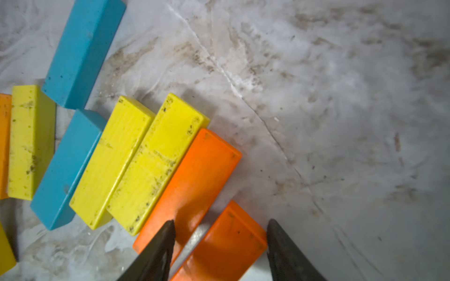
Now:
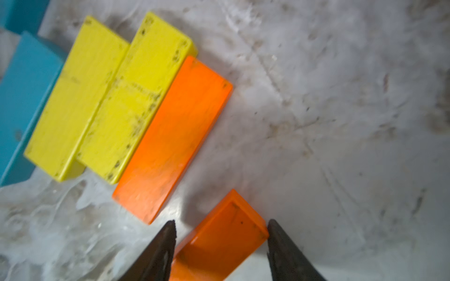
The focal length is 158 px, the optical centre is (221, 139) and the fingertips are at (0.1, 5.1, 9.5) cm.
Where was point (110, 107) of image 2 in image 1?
[135, 169]
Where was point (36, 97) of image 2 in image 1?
[81, 159]
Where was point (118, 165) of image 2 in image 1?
[138, 220]
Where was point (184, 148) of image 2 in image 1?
[195, 209]
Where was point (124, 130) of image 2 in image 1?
[145, 189]
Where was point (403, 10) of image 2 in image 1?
[407, 70]
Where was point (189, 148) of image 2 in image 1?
[200, 210]
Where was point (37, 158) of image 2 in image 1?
[77, 208]
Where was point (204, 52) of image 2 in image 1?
[213, 116]
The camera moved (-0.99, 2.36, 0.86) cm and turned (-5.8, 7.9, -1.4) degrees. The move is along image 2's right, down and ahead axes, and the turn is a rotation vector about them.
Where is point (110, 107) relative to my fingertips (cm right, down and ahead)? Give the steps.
Same point in image 1: (135, 169)
Lens distortion: small, but non-square pixels can throw off triangulation
Depth ≈ 9.2 cm
Right of the camera ≈ -6.5 cm
Down from the camera ≈ -1.7 cm
From the fingertips = (right, down, depth) - fingertips = (-6.5, -1.7, 9.2) - (0.1, 5.1, 9.5) = (-6.6, -6.8, -0.3) cm
Between the fingers? no
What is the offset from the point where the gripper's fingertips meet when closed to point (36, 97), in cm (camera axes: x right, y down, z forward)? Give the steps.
Same point in image 1: (81, 159)
Lens distortion: small
Corrected for the turn = (81, 159) rotated by (5.8, -7.9, 1.4) degrees = (37, 140)
Shift in y = 140 - 97 = 43 px
Pixels from centre = 140 - 139 = 1 px
Depth = (focal length * move down - pixels from centre * move ahead) / shift = (158 * 2.36 - 1 * 0.86) / 43 = (372.88 - 0.86) / 43 = 372.02 / 43 = 8.7 cm
Right of the camera ≈ -10.3 cm
Down from the camera ≈ -2.1 cm
From the fingertips = (right, down, depth) - fingertips = (-10.3, -2.1, 8.7) - (0.1, 5.1, 9.5) = (-10.4, -7.2, -0.8) cm
Between the fingers? no
